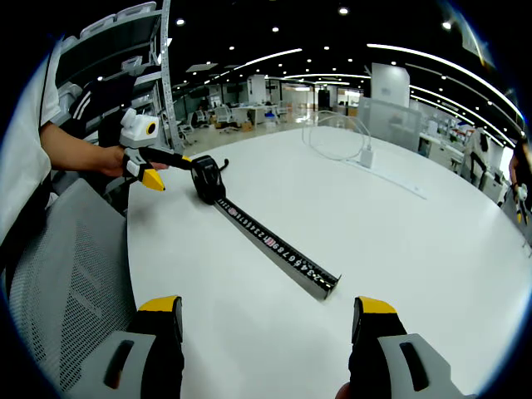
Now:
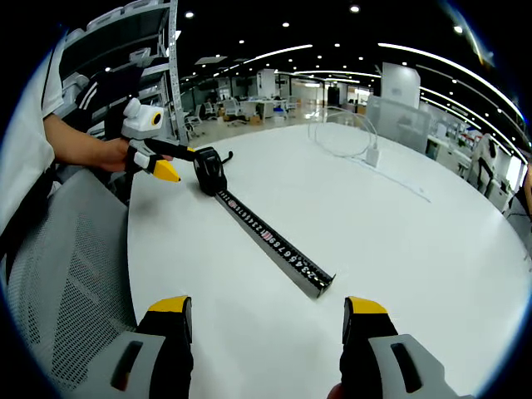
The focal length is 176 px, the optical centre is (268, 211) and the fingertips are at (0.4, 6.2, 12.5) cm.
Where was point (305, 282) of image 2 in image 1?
[312, 285]
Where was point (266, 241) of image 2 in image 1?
[269, 247]
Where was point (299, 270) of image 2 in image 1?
[305, 274]
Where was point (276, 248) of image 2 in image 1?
[280, 254]
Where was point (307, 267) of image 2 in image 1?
[313, 270]
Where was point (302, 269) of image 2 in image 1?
[308, 273]
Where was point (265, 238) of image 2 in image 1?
[268, 244]
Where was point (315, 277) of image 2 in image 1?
[321, 279]
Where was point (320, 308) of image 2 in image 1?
[326, 309]
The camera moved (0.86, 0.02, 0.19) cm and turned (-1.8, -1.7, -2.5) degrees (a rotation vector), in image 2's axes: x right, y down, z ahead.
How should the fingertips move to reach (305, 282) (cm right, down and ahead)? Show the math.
In image 1: (312, 285)
Lens distortion: small
Without the rotation = (312, 285) rotated by (1.8, 1.7, 2.5) degrees = (314, 281)
Disparity in x = 314 - 305 = 9 px, too small to triangulate
Depth by eye ≈ 17.4 cm
Right of the camera ≈ 4.0 cm
Down from the camera ≈ 7.5 cm
From the fingertips = (right, down, depth) - fingertips = (4.0, 7.5, 17.4) - (0.4, 6.2, 12.5) = (3.6, 1.3, 4.9) cm
Between the fingers? no
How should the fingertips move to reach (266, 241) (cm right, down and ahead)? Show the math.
In image 1: (269, 247)
Lens distortion: small
Without the rotation = (269, 247) rotated by (1.8, 1.7, 2.5) degrees = (273, 241)
Disparity in x = 273 - 266 = 7 px, too small to triangulate
Depth by eye ≈ 22.0 cm
Right of the camera = (x - centre x) × depth / focal length = (266 - 268) × 22.0 / 176 = -0.2 cm
Down from the camera = (y - centre y) × depth / focal length = (241 - 211) × 22.0 / 176 = 3.8 cm
From the fingertips = (right, down, depth) - fingertips = (-0.2, 3.8, 22.0) - (0.4, 6.2, 12.5) = (-0.6, -2.4, 9.5) cm
Between the fingers? no
